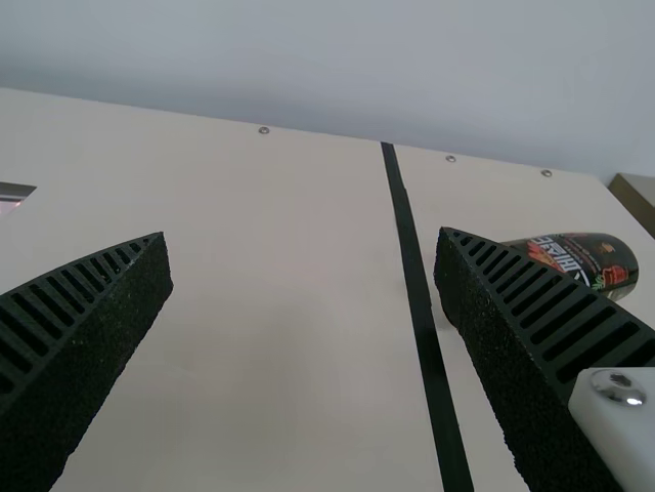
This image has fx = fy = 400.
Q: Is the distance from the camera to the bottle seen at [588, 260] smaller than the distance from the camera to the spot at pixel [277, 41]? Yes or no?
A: yes
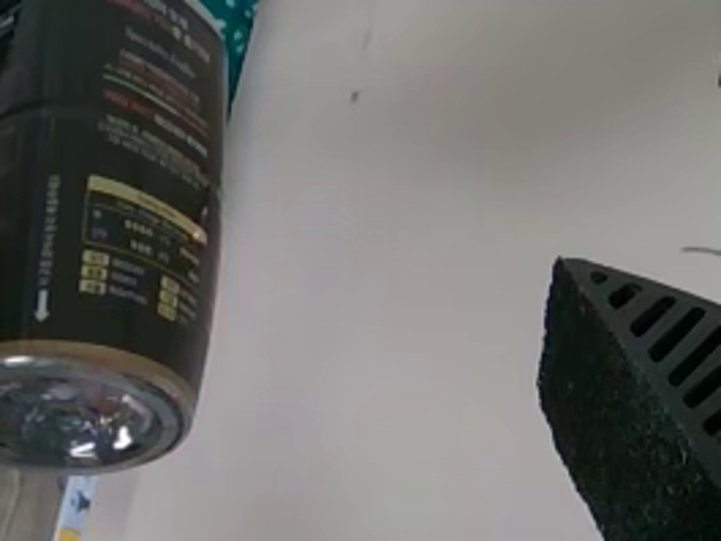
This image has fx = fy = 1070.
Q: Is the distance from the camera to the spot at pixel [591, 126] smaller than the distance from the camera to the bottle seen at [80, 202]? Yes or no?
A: no
